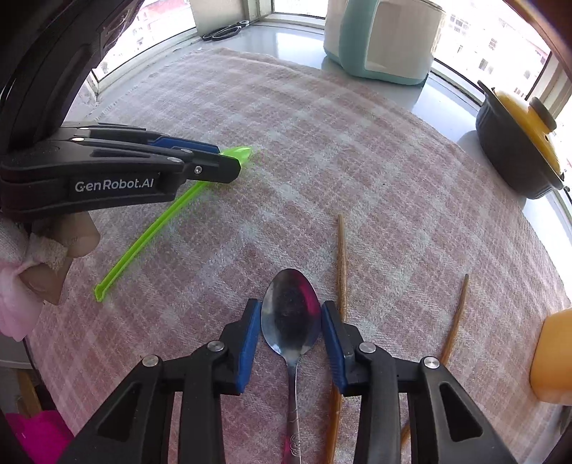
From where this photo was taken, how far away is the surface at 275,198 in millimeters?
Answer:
around 150 mm
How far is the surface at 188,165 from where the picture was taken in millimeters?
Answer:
around 101 mm
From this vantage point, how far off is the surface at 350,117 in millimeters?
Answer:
around 179 mm
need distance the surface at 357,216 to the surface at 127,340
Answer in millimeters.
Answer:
around 187 mm
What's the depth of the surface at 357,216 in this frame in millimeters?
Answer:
around 144 mm
